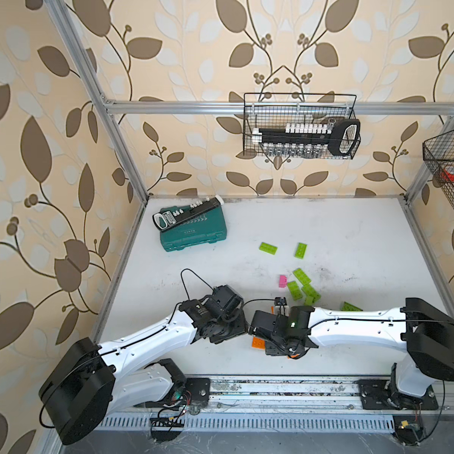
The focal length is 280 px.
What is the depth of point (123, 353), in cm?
46.0
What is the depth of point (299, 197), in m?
1.252
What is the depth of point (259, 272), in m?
0.996
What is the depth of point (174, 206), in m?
1.124
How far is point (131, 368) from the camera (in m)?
0.473
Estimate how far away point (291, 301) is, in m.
0.928
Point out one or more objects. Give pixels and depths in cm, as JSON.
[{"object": "green lego brick", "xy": [299, 274], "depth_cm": 99.3}, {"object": "green lego brick", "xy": [271, 249], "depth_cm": 105.6}, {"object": "black bit holder on case", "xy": [162, 219], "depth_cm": 107.1}, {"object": "green lego brick", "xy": [300, 252], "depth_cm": 104.7}, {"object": "green tool case", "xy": [201, 221], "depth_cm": 107.9}]
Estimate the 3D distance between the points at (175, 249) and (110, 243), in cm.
23.1
